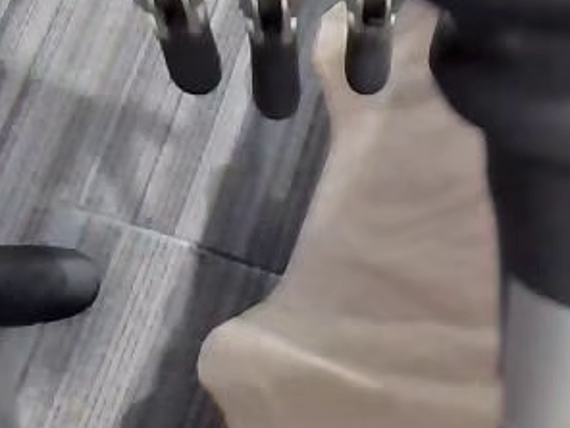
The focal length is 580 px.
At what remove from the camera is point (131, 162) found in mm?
612

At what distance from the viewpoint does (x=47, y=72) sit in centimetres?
59.9

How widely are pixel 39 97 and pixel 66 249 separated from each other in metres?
0.154

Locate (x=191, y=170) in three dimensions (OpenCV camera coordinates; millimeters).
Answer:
(-96, -48, 630)

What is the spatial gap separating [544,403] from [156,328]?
56.2 cm

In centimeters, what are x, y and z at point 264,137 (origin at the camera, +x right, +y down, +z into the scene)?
(-2.0, -8.8, 66.0)

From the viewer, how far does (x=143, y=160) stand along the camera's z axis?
0.616m

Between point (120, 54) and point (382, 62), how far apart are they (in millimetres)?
515

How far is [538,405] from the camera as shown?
0.225 feet

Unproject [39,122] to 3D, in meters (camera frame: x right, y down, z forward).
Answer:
(-0.237, -0.091, 0.592)

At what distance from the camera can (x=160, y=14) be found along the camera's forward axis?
14.1cm

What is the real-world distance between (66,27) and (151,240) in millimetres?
232

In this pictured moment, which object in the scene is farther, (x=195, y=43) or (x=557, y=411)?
(x=195, y=43)

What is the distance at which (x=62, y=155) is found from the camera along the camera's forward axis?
23.40 inches

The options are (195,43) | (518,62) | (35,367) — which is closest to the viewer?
(518,62)

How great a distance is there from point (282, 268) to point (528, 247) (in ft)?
1.926

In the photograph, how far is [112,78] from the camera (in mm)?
616

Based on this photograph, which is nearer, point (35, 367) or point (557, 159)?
point (557, 159)

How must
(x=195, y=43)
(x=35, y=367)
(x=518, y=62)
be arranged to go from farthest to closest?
(x=35, y=367), (x=195, y=43), (x=518, y=62)

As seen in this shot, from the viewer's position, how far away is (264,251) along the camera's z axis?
64.3 cm

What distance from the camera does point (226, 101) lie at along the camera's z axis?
25.60 inches
